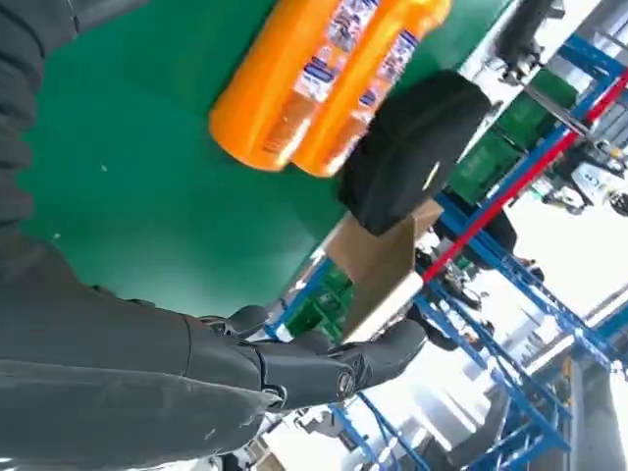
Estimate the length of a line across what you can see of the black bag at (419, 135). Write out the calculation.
Actual size ≈ 29.5 cm
Opposite edges: (363, 225), (458, 74)
Apparent size = √((458 − 363)² + (225 − 74)²) = 178 px
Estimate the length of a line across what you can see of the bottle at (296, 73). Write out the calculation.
Actual size ≈ 7.8 cm
Opposite edges: (252, 46), (329, 93)
Apparent size = √((329 − 252)² + (93 − 46)²) = 90 px
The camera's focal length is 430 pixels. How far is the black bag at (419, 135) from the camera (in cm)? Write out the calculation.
Distance = focal length × actual size / apparent size = 430 × 29.5 / 178 = 71.3 cm
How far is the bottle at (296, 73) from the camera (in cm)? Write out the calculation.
Distance = focal length × actual size / apparent size = 430 × 7.8 / 90 = 37.3 cm
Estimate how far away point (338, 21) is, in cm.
33.9
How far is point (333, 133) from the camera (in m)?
0.47
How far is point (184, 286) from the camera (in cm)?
63.1
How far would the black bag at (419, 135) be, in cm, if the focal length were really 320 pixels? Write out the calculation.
Distance = focal length × actual size / apparent size = 320 × 29.5 / 178 = 53.0 cm
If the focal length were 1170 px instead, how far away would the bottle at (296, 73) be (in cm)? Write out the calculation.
Distance = focal length × actual size / apparent size = 1170 × 7.8 / 90 = 101.4 cm
